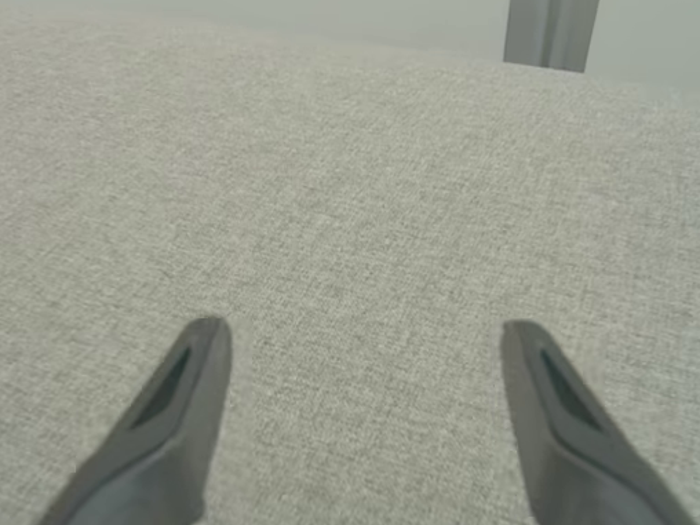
<question>Does point (266, 358) or point (58, 190) sit farther from the camera?</question>
<answer>point (58, 190)</answer>
<question>Does point (364, 120) or point (68, 279) sit farther from the camera?</question>
<answer>point (364, 120)</answer>
<question>Does point (166, 79) or point (268, 174) sit farther from the camera?</question>
<answer>point (166, 79)</answer>
<question>I'm wondering how far point (115, 341) is from point (268, 174). Use cm. Just the number.</question>
<answer>9.0</answer>
<question>From the camera, how far is point (115, 341), in cm? Just the number.</question>
<answer>18.4</answer>
<question>Measure point (68, 279) to point (58, 190), straight line. Use cm. Just the number.</question>
<answer>5.2</answer>
